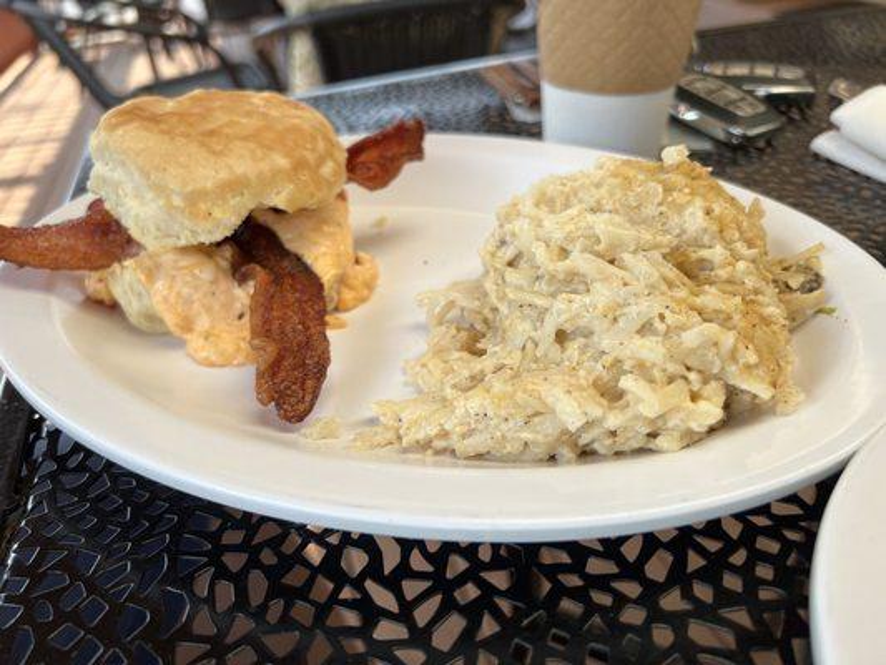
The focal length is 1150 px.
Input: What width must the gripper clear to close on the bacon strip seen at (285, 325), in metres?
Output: 0.026 metres.
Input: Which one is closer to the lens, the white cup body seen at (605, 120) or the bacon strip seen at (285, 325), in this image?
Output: The bacon strip.
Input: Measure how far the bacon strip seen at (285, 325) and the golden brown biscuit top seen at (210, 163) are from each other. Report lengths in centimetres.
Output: 6.1 centimetres.
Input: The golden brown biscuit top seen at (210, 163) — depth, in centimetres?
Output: 39.2 centimetres.
